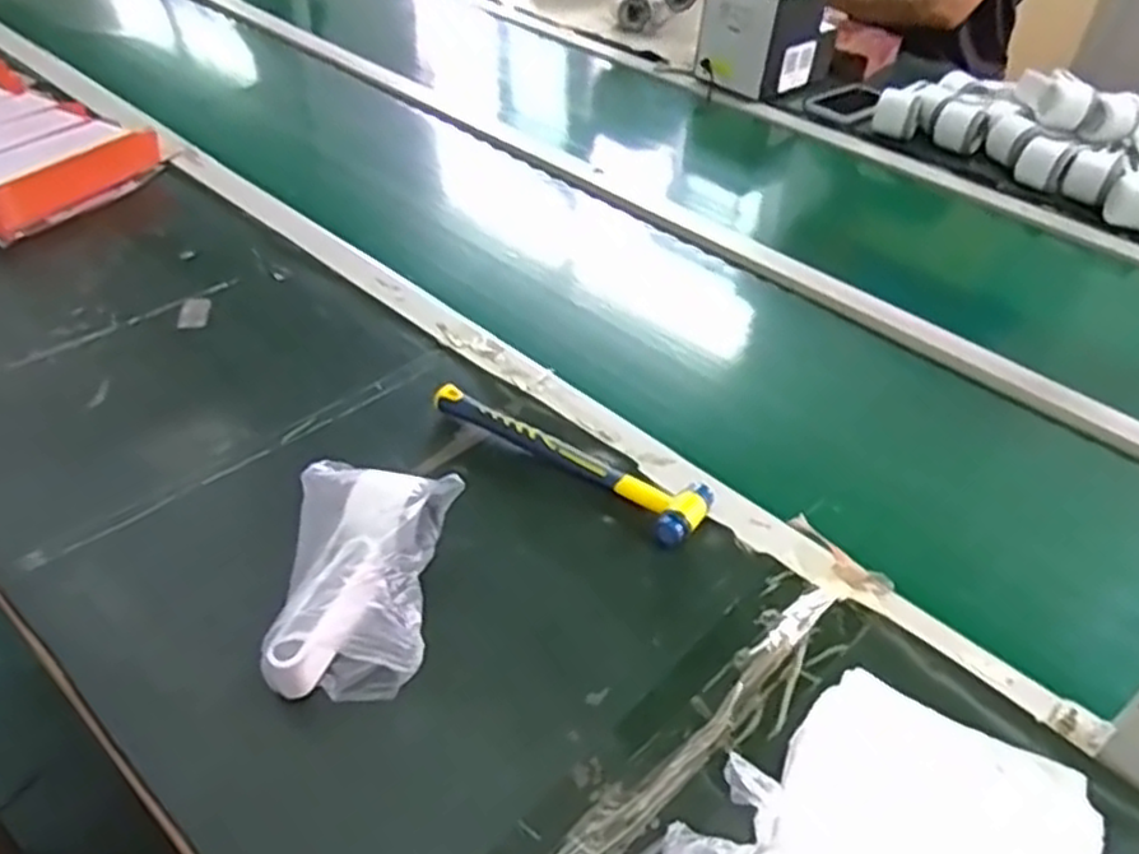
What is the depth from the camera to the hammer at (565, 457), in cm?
70.9
